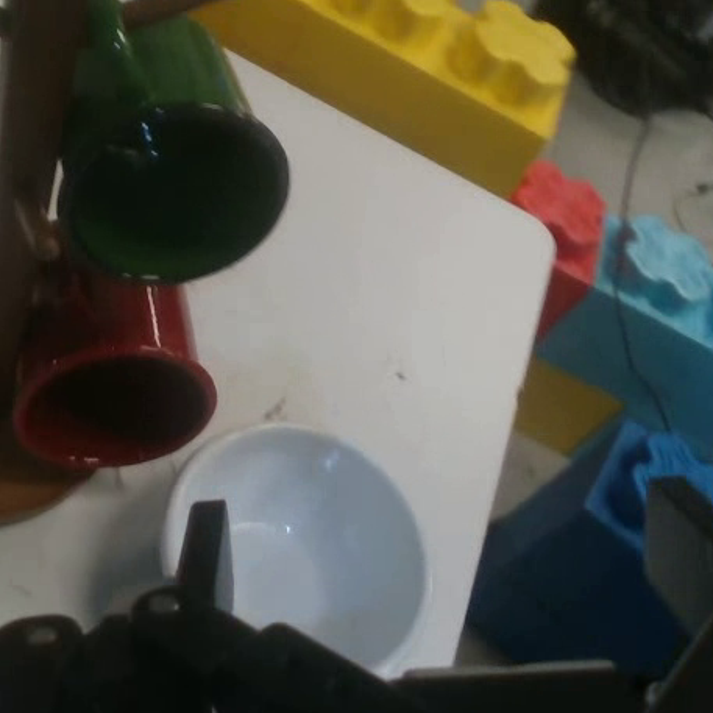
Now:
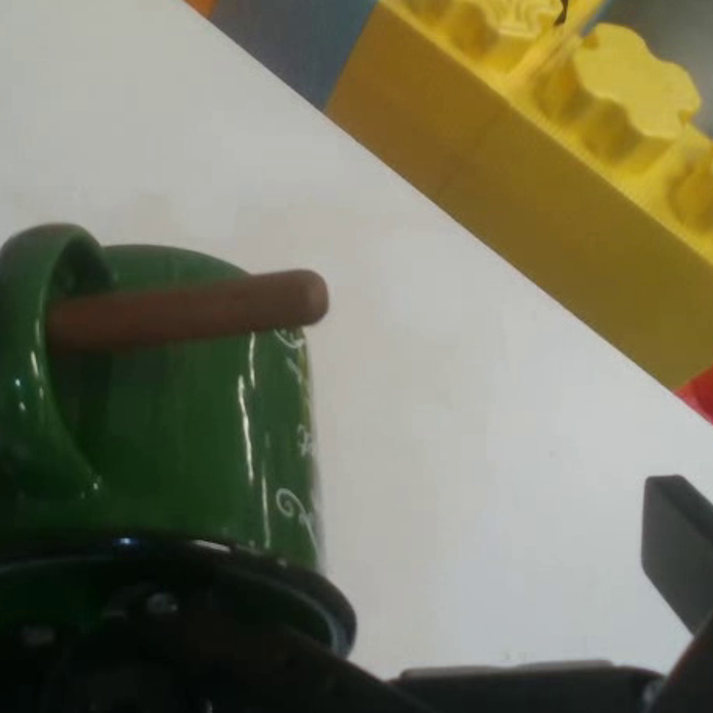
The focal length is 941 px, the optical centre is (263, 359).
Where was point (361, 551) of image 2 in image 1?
[274, 308]
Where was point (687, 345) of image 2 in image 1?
[486, 180]
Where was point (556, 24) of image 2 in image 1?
out of view
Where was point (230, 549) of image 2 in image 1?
[226, 113]
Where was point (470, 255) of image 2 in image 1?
[307, 106]
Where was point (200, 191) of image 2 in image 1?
hidden
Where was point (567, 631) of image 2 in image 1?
[425, 338]
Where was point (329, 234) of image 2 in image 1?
hidden
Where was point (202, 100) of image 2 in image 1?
hidden
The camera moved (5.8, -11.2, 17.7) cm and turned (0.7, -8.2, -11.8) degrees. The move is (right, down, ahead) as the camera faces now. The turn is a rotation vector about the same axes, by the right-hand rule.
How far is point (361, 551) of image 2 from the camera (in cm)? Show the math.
Match in image 1: (274, 308)
Lens distortion: small
With the camera's turn undone = (274, 308) rotated by (-0.7, 8.2, 11.8) degrees = (418, 336)
Shift in y = 336 − 551 = -215 px
Pixels from centre = 336 − 359 = -23 px
Depth = (focal length × move down − pixels from centre × move ahead) ÷ shift = (941 × (-11.2) − (-23) × 17.7) ÷ (-215) = (-10539.2 − (-407.1)) ÷ (-215) = -10132.1 ÷ (-215) = 47.1 cm
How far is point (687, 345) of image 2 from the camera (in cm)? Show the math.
Match in image 1: (486, 180)
Lens distortion: small
With the camera's turn undone = (486, 180) rotated by (-0.7, 8.2, 11.8) degrees = (666, 249)
Shift in y = 249 − 345 = -96 px
Pixels from centre = 249 − 359 = -110 px
Depth = (focal length × move down − pixels from centre × move ahead) ÷ shift = (941 × (-11.2) − (-110) × 17.7) ÷ (-96) = (-10539.2 − (-1947)) ÷ (-96) = -8592.2 ÷ (-96) = 89.5 cm
